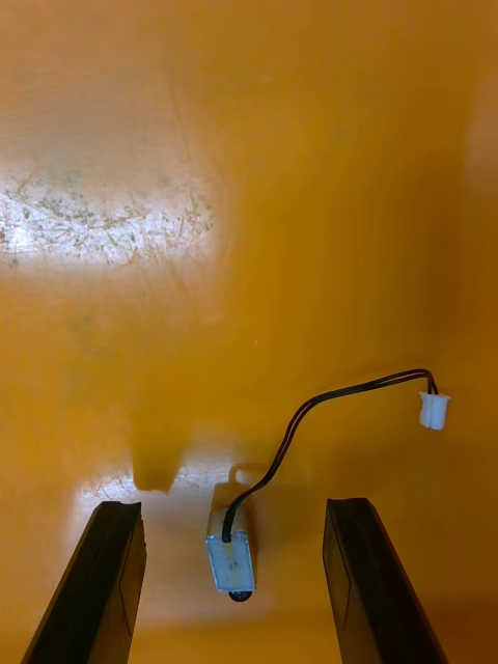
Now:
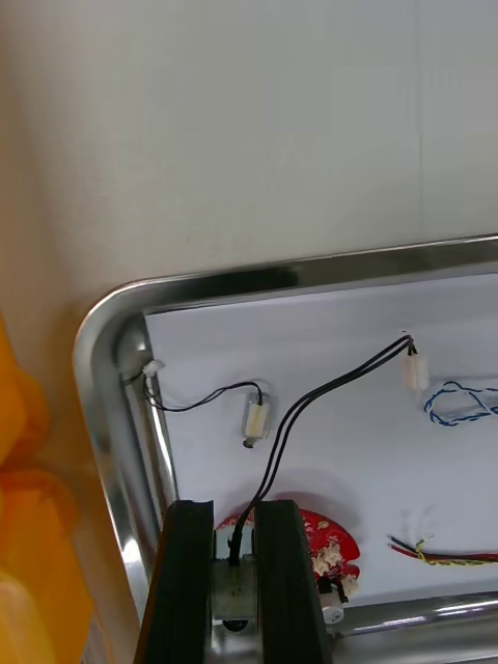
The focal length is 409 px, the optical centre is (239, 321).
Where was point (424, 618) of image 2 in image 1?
out of view
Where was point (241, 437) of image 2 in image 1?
out of view
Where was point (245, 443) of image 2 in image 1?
out of view
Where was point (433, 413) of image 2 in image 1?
out of view
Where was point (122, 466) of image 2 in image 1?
out of view
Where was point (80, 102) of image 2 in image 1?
out of view
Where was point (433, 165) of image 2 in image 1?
out of view
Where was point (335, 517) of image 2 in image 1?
out of view
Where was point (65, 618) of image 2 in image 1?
out of view
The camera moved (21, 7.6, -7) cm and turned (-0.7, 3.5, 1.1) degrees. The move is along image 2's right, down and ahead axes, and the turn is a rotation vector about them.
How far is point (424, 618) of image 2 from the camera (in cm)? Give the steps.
Same point in image 1: out of view, so can't triangulate
Depth by eye ≈ 25.6 cm
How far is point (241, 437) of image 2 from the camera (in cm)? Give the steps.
Same point in image 1: out of view, so can't triangulate
Depth by eye ≈ 22.0 cm
